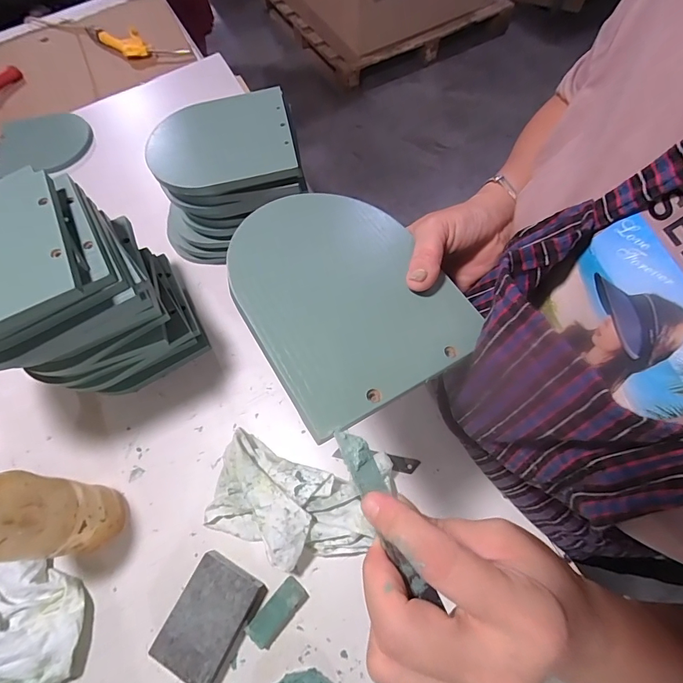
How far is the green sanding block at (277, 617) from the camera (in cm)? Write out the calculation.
Edge pixels: (299, 582), (253, 642)
Real span ≈ 7.7 cm
Span in pixels = sqrt((299 - 253)^2 + (642 - 582)^2) = 76 px
Focal length ≈ 380 px
Distance = focal length * real span / span in pixels = 380 * 7.7 / 76 = 38.5 cm
